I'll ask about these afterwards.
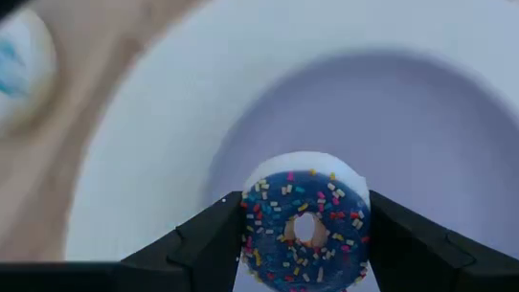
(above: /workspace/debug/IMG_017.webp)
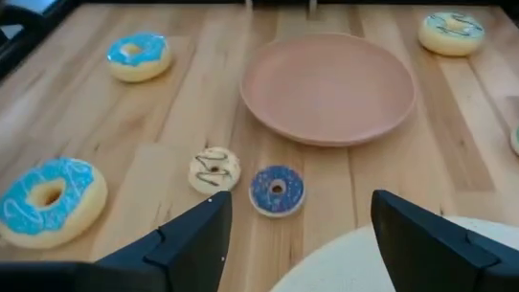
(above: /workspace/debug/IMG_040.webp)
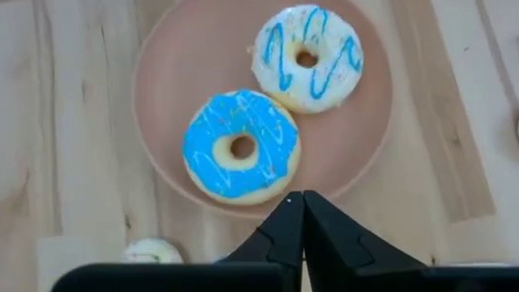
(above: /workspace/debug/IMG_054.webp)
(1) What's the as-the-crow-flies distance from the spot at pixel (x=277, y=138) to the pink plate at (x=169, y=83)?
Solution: 101 mm
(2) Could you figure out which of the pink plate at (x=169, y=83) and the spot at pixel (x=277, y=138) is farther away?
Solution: the pink plate at (x=169, y=83)
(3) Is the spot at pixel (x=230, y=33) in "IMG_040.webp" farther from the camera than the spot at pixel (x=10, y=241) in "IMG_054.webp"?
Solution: yes
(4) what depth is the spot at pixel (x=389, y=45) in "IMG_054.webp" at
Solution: 251 mm
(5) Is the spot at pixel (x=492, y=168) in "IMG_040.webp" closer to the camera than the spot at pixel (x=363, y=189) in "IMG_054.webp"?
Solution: no
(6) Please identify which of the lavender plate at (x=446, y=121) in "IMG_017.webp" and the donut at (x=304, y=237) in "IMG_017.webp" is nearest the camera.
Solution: the donut
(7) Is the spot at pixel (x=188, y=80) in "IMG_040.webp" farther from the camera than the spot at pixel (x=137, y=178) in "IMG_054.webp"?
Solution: yes
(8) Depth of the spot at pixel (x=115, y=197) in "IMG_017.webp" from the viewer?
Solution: 170 mm
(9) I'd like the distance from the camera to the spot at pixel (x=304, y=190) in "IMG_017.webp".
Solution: 88 mm
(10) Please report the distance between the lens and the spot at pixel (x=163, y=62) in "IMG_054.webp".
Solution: 246 mm
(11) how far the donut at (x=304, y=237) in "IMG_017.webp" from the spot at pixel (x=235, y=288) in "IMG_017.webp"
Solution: 79 mm
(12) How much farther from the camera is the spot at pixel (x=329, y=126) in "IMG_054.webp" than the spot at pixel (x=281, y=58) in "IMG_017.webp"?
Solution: 54 mm
